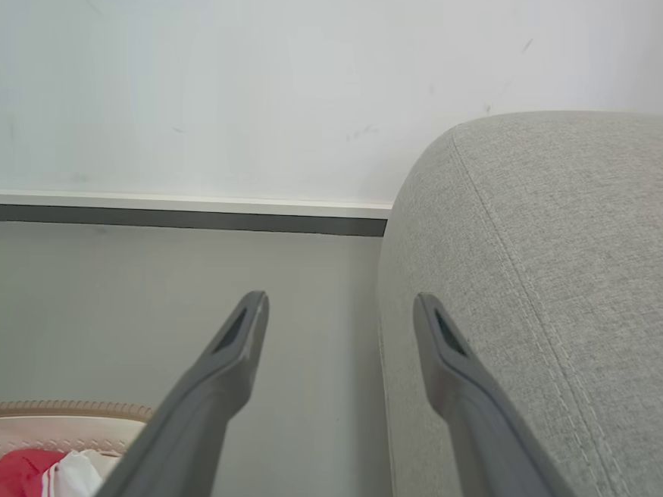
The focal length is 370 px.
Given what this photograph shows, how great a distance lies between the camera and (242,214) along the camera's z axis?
70.0 centimetres

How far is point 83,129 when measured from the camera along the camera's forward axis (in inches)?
24.00

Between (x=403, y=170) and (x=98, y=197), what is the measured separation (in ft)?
1.778

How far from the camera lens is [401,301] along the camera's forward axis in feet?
0.954

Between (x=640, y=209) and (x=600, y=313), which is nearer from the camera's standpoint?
(x=600, y=313)

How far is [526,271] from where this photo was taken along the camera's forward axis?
7.50 inches

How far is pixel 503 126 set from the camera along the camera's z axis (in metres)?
0.305

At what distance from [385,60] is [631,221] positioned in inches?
17.03

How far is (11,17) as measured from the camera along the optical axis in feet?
1.671

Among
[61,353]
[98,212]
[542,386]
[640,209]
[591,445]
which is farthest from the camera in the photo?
[98,212]

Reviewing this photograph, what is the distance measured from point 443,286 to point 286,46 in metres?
0.441

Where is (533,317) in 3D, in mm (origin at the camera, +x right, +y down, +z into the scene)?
(97, 33, 172)

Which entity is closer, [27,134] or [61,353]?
[61,353]

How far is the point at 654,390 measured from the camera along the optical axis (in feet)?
0.419

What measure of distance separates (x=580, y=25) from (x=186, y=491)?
65.7 cm

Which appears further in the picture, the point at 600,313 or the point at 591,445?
the point at 600,313

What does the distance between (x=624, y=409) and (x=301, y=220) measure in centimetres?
61.0

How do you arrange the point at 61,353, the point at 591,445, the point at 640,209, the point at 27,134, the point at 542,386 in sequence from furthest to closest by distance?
the point at 27,134 → the point at 61,353 → the point at 640,209 → the point at 542,386 → the point at 591,445

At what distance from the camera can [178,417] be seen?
0.069 m

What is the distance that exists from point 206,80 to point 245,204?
0.206 meters

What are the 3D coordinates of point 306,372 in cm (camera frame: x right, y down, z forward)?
(-3.5, 17.1, 50.0)

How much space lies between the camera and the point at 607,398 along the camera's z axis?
0.437ft

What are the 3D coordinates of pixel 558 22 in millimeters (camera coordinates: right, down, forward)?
(300, -301, 491)
